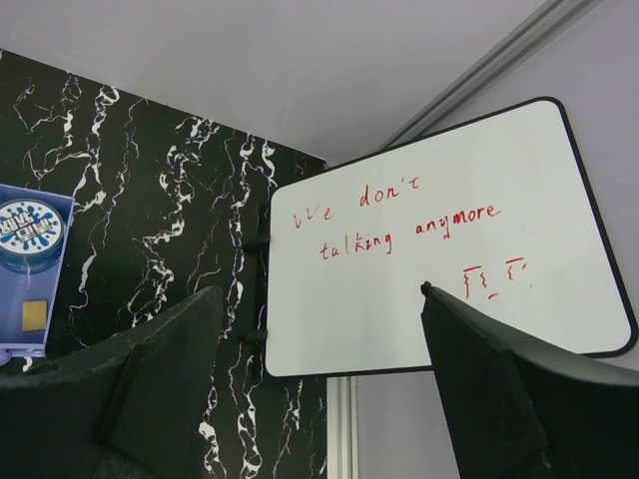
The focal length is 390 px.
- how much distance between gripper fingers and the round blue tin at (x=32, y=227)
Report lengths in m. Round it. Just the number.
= 0.40
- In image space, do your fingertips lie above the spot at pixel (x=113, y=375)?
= yes
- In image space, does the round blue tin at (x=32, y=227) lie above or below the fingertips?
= above
